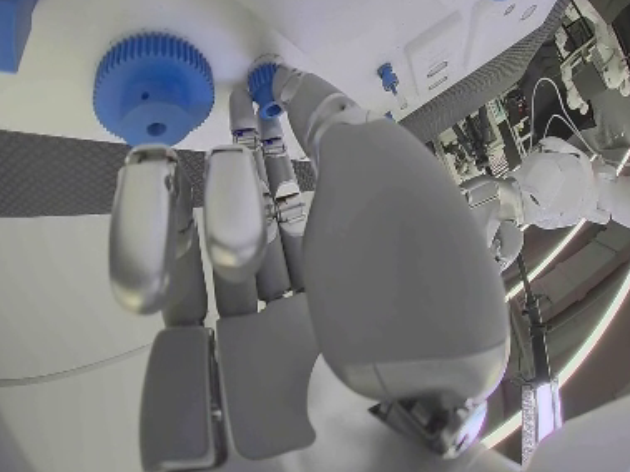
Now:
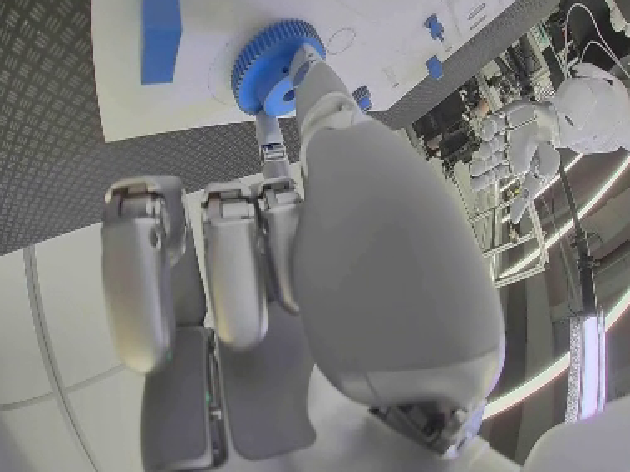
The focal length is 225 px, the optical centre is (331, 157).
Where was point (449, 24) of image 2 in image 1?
[406, 77]
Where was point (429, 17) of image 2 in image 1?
[383, 65]
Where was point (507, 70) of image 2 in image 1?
[464, 139]
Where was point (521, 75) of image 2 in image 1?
[477, 144]
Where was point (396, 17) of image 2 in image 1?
[339, 55]
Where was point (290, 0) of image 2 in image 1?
out of view
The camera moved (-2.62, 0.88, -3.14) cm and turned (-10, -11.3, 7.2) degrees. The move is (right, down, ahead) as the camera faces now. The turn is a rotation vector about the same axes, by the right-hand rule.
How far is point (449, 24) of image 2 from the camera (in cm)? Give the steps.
Match in image 1: (406, 77)
Lens distortion: too large to triangulate
Depth by eye ≈ 20.4 cm
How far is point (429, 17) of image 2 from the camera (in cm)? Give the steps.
Match in image 1: (383, 65)
Lens distortion: too large to triangulate
Depth by eye ≈ 17.8 cm
